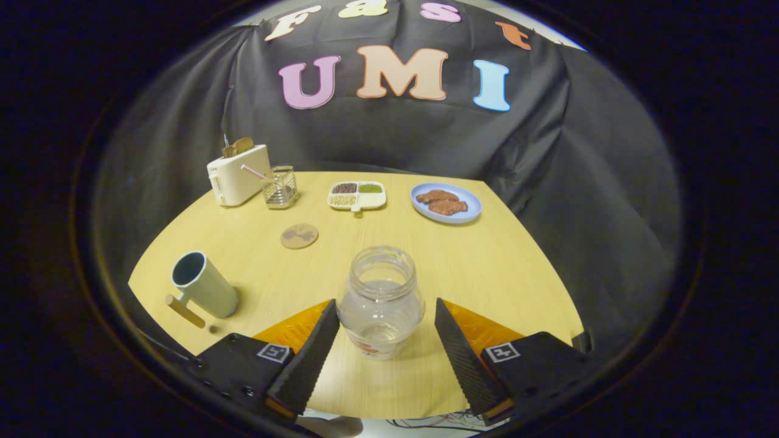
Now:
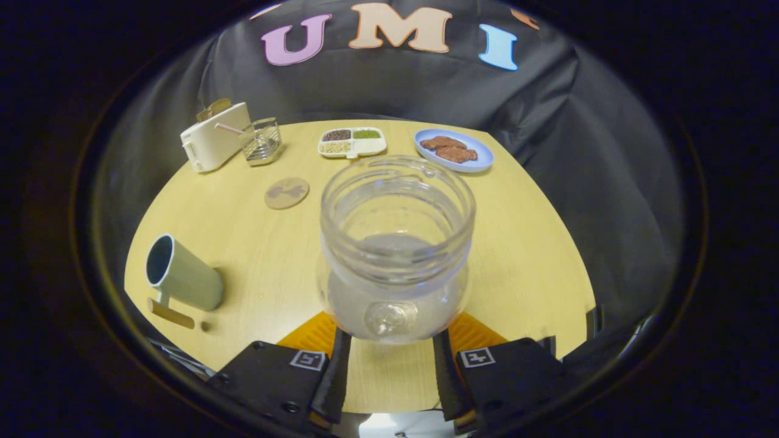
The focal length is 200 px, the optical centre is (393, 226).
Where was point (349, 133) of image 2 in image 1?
[355, 187]
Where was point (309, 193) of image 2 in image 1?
[318, 238]
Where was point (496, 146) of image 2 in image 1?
[488, 195]
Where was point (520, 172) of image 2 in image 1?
[510, 219]
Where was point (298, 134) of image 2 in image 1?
[311, 183]
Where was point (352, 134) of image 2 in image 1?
[357, 187]
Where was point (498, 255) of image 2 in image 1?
[475, 293]
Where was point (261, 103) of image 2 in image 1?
[280, 146]
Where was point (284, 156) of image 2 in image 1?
[298, 203]
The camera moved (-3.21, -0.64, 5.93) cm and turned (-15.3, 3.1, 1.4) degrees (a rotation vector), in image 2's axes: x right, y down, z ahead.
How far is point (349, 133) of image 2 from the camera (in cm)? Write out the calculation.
In image 1: (355, 187)
Lens distortion: too large to triangulate
Depth by eye ≈ 43.1 cm
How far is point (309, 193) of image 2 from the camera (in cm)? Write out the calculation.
In image 1: (318, 238)
Lens distortion: too large to triangulate
Depth by eye ≈ 30.7 cm
